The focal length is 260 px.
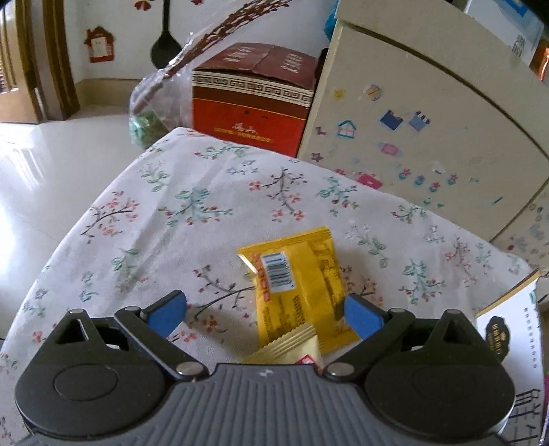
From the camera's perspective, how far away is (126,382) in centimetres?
5.1

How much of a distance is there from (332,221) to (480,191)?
17.2cm

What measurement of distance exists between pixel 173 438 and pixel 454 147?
0.866 ft

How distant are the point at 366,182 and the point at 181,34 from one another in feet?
2.330

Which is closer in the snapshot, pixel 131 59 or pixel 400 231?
pixel 400 231

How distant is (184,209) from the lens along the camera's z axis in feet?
0.632

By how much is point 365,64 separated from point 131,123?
637mm

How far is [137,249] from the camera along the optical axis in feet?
0.545

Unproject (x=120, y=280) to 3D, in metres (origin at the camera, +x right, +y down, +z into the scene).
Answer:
(-0.099, 0.030, 0.151)

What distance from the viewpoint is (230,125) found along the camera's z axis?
1.402ft

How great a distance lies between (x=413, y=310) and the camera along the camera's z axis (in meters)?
0.166

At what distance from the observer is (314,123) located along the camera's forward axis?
0.703ft

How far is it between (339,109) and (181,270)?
18.1 centimetres

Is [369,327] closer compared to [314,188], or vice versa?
[369,327]

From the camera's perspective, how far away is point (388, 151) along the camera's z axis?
208mm

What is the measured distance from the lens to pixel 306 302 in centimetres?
14.6

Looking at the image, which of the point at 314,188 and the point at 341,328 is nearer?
the point at 341,328

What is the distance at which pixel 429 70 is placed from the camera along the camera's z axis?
0.451ft

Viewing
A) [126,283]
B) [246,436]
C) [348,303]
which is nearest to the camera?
[246,436]

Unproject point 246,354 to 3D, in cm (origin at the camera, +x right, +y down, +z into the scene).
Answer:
(-1.2, 6.9, 13.7)

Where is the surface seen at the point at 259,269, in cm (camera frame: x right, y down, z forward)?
(-0.4, 2.1, 15.6)

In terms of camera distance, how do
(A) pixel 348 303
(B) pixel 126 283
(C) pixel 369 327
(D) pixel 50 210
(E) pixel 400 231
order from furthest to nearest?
(D) pixel 50 210 → (E) pixel 400 231 → (B) pixel 126 283 → (A) pixel 348 303 → (C) pixel 369 327

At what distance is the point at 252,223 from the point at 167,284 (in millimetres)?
78
